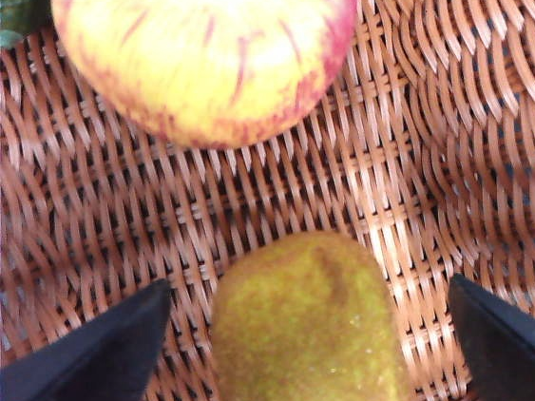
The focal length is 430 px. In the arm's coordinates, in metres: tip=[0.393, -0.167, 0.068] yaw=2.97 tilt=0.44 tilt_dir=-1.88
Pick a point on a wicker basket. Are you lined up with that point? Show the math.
Wicker basket: at (452, 150)
Going straight down, the gripper lands at: (314, 288)
Error right in the image ~ 0.048 m
Error up in the image ~ 0.042 m
Image right, in the arm's axes = (cos(yaw), sin(yaw)) = (cos(2.97), sin(2.97)) = (-0.985, 0.171)
Image up, in the arm's axes = (-sin(yaw), cos(yaw)) = (-0.171, -0.985)
Move = error right * image right + error up * image up = 0.048 * (-0.985, 0.171) + 0.042 * (-0.171, -0.985) = (-0.054, -0.033) m
Target = tip + move = (0.393, -0.167) + (-0.054, -0.033) = (0.339, -0.200) m
Distance to move = sqrt((-0.054)**2 + (-0.033)**2) = 0.063 m
Lined up (within 0.02 m)? 0.063 >= 0.02, so no
